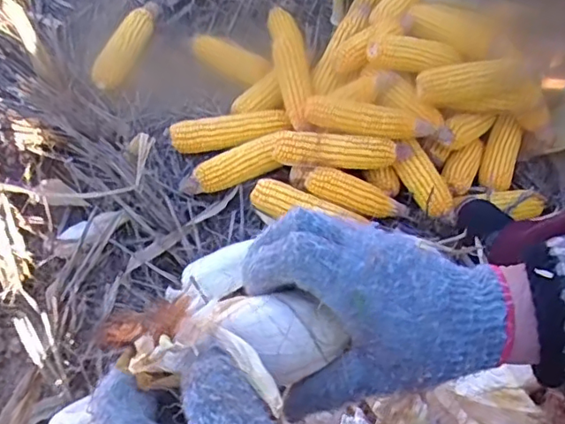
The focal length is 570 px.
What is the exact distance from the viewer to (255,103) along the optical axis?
1068mm

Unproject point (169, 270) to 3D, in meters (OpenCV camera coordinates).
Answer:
(-0.185, 0.097, 0.973)

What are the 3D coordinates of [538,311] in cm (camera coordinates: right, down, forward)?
(14.8, 5.7, 32.1)

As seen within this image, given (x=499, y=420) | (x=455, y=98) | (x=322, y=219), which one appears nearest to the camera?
(x=322, y=219)

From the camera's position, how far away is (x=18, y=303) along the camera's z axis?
857mm

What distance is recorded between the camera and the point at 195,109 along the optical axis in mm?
1116

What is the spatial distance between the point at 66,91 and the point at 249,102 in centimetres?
35.1

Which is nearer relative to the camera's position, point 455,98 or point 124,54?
point 455,98

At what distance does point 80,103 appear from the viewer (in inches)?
44.21

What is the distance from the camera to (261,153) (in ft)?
3.142

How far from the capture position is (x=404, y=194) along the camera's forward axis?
95.5 cm

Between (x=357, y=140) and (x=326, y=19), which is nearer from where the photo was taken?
(x=357, y=140)

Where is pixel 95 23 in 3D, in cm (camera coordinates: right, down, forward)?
(-40.3, -41.0, 128.6)

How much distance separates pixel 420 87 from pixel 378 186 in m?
0.180

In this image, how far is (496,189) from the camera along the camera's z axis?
939 millimetres

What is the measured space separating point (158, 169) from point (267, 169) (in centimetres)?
20.4

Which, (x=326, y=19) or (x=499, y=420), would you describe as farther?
(x=326, y=19)

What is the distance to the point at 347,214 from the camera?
0.914 metres

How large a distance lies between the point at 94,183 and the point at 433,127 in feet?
1.789

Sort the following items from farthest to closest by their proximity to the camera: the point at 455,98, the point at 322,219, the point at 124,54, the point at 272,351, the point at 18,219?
the point at 124,54 → the point at 455,98 → the point at 18,219 → the point at 322,219 → the point at 272,351

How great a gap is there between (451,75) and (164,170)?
514 mm

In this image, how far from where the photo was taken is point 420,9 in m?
1.117

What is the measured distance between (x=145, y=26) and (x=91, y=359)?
66.4cm
